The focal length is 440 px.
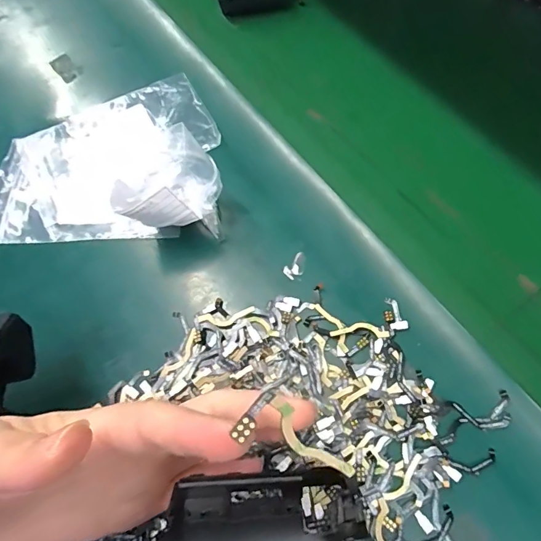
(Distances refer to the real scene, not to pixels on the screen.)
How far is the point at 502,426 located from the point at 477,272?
111 millimetres

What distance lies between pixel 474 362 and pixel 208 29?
450 mm

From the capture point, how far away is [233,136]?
1.180ft

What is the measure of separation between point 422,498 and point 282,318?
134 mm

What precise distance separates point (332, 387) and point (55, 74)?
38.4 centimetres

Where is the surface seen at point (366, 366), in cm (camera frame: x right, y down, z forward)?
(6.1, 6.0, 26.8)

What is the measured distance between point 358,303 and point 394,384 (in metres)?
0.058

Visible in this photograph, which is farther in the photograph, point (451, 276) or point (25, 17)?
point (25, 17)

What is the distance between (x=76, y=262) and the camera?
34.5 cm

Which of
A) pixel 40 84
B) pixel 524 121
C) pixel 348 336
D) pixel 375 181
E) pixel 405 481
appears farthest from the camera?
pixel 524 121

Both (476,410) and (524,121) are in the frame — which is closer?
(476,410)

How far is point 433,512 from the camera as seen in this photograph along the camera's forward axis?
0.759 feet

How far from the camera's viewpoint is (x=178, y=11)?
1.640 feet

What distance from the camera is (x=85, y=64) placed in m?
0.434

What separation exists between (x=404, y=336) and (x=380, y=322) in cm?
1.8

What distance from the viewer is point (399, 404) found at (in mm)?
255

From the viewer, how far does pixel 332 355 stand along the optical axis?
0.276 m

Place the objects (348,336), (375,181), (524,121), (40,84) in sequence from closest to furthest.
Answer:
(348,336) → (375,181) → (40,84) → (524,121)

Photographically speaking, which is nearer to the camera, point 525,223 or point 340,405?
point 340,405

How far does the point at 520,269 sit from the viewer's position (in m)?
0.294

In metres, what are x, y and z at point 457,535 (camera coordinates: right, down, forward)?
(0.102, 0.144, 0.227)

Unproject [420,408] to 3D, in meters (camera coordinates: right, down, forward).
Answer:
(0.090, 0.083, 0.252)

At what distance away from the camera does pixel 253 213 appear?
0.332 metres
